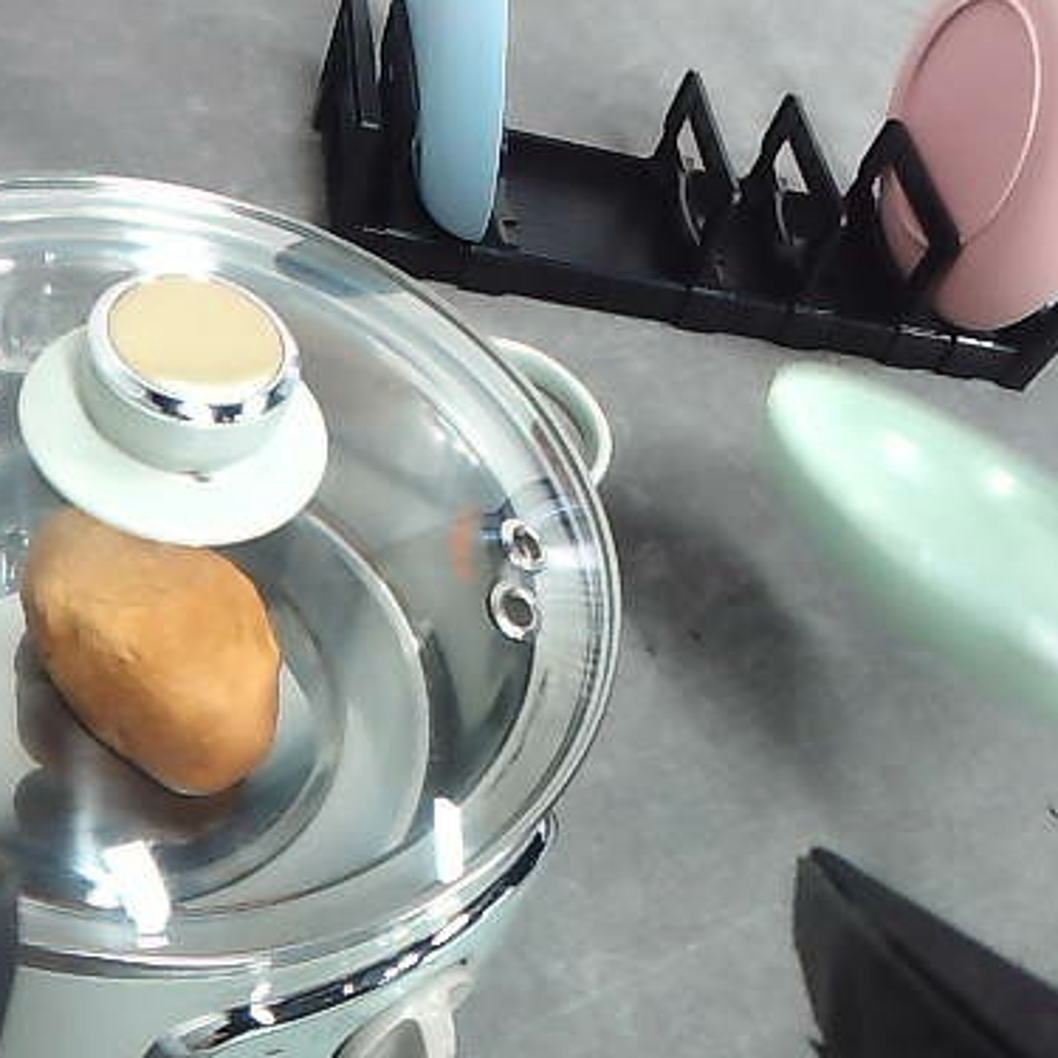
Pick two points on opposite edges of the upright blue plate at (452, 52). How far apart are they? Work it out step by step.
True size ≈ 3.8 cm
Edges: (416, 74), (506, 74)
Apparent size = 506 - 416 = 90 px
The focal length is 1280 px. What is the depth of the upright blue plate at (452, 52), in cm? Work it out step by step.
Depth = focal length * true size / apparent size = 1280 * 3.8 / 90 = 54.0 cm
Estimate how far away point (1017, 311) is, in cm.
66.5
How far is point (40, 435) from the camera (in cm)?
28.7
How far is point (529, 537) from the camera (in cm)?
36.5
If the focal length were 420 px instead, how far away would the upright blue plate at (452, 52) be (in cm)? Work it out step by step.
Depth = focal length * true size / apparent size = 420 * 3.8 / 90 = 17.7 cm
